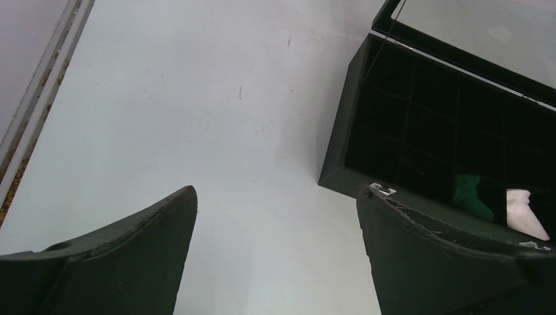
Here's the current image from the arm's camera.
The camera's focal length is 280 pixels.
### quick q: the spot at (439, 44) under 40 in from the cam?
yes

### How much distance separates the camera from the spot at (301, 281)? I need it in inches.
14.1 in

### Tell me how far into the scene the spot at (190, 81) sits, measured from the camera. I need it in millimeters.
427 mm

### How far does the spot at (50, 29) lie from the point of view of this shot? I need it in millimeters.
434 mm

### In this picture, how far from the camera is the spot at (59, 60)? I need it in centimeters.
40.8 cm

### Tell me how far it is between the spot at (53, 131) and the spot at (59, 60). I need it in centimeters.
12.1 cm

